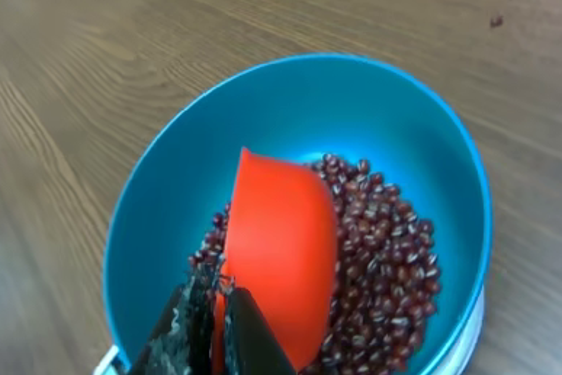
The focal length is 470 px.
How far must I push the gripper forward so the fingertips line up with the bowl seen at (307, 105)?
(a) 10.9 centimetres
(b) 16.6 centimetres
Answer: (b)
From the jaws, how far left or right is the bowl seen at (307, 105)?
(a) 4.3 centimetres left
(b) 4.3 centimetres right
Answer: (b)
